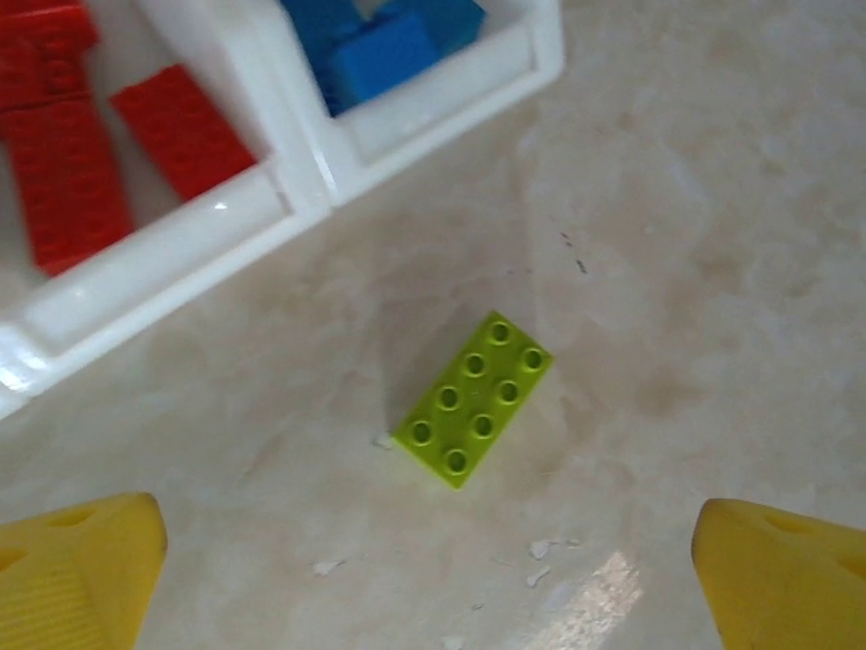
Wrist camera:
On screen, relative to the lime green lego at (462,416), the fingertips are lower.
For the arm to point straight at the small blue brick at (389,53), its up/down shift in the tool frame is 3.0 inches up.
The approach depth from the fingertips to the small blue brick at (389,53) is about 5.5 inches.
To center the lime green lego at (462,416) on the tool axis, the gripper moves 0.5 inches to the right and 1.7 inches down.
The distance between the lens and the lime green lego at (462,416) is 7.7 inches.
